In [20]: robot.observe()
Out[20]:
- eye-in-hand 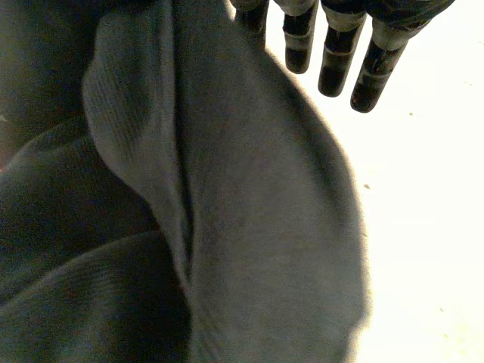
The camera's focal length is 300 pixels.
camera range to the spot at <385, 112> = 50 cm
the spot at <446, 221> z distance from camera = 47 cm
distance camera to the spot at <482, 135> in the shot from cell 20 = 48 cm
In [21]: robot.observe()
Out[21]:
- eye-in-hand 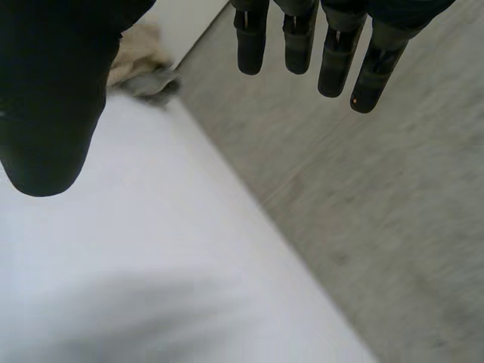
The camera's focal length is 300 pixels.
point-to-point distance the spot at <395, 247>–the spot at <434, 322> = 13 cm
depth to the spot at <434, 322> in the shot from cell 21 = 50 cm
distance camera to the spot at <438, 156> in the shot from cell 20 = 48 cm
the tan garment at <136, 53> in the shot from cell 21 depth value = 60 cm
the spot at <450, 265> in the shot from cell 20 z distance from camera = 47 cm
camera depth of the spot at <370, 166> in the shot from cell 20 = 49 cm
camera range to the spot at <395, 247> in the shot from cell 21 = 56 cm
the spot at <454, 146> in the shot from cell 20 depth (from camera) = 48 cm
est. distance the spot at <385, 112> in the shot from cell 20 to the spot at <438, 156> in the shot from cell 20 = 11 cm
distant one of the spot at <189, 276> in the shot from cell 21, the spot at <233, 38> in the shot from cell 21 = the spot at <233, 38> in the shot from cell 21
